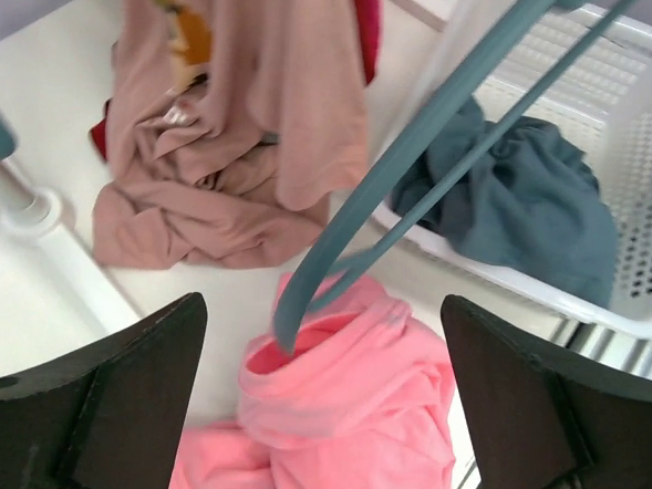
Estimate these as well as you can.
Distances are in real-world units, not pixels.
Give me the direct distance from the spot at (551, 437) to the spot at (61, 114).
Answer: 570 millimetres
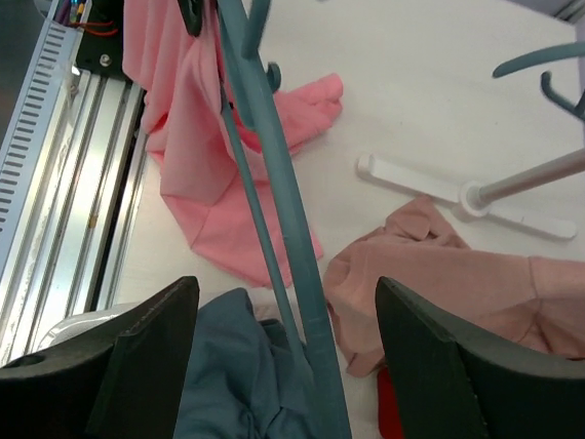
Give me the direct distance from the spot at (553, 357) to the spot at (321, 184).
Answer: 484 millimetres
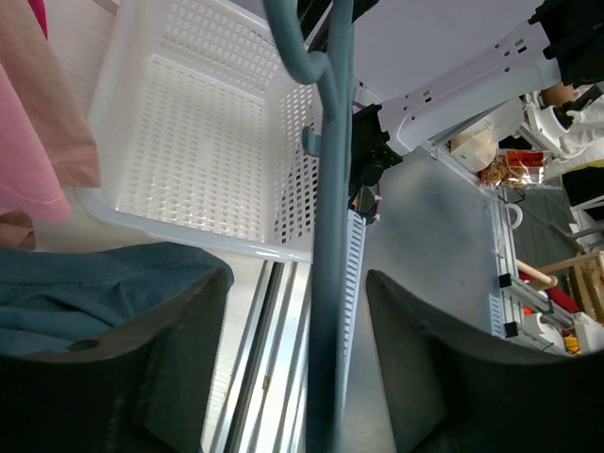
Give me the direct distance from the spot at (83, 142) to the spot at (7, 346).
Answer: 152 millimetres
